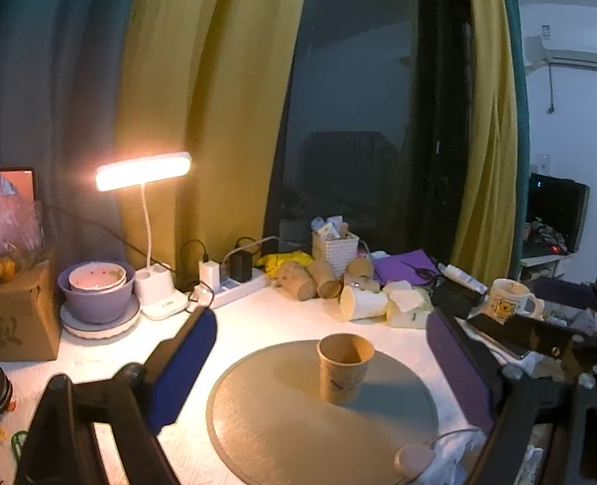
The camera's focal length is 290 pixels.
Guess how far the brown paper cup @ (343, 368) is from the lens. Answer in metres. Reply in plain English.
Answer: The brown paper cup @ (343, 368) lies at roughly 0.322 metres from the camera.
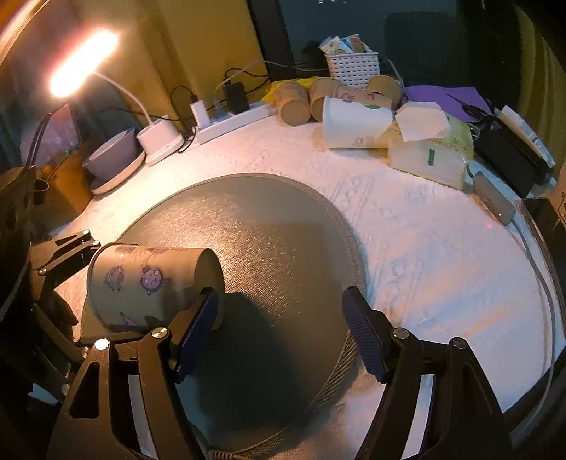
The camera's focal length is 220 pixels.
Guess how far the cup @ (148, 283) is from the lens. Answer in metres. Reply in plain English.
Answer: The cup @ (148, 283) lies at roughly 0.104 metres from the camera.
